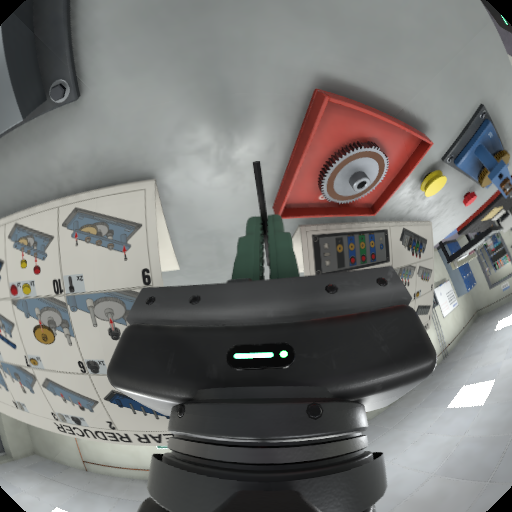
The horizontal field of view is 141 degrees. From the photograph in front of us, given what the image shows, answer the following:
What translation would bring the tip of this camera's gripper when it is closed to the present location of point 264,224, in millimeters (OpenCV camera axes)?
(-1, 0, -8)

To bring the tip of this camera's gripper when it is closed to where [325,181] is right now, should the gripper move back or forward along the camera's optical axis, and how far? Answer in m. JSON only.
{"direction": "forward", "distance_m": 0.042}

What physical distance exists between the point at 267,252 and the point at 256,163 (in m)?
0.073

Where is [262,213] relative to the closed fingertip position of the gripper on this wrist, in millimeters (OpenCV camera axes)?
(-3, -8, -13)

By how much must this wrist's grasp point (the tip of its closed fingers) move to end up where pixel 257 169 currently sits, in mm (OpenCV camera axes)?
(-6, -34, -33)

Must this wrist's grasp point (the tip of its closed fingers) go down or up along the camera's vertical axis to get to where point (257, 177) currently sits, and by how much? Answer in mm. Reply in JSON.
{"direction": "up", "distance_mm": 30}

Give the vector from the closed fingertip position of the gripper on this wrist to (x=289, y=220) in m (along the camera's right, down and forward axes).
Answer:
(0.039, -0.026, 0.122)

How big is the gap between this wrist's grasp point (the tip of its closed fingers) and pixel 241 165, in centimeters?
6.9

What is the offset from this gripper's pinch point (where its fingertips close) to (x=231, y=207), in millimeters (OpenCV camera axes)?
(-36, -33, 71)

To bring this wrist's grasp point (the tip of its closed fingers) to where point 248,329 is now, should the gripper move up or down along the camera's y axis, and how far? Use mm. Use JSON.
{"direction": "down", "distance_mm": 46}

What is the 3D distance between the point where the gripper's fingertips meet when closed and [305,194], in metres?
0.100

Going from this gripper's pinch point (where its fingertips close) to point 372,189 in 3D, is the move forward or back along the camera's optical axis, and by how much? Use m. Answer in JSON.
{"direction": "forward", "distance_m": 0.069}

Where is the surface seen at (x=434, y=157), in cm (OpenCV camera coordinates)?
(26.7, -14.8, 20.4)

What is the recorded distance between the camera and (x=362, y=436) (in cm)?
3.3

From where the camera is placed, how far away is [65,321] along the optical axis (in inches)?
5.44

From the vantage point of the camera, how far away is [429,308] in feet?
1.353

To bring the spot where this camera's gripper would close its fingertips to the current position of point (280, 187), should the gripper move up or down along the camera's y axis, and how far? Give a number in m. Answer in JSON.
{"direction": "up", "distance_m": 0.051}

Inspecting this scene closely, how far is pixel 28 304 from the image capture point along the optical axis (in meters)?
0.122
